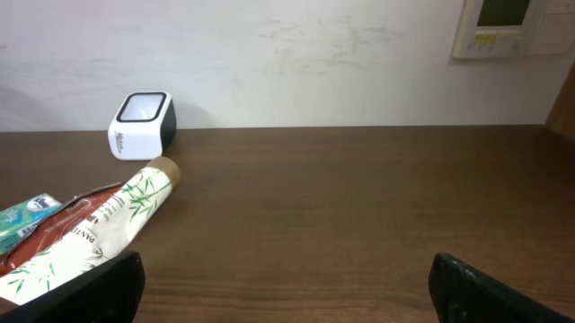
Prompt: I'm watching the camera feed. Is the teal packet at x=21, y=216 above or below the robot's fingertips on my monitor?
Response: Above

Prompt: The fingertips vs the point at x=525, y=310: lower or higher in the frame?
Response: Higher

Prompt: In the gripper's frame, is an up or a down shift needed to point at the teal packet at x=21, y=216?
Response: Down

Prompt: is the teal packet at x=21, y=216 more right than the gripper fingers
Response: No

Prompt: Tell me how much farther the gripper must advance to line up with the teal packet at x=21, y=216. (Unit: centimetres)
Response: 20.6 cm

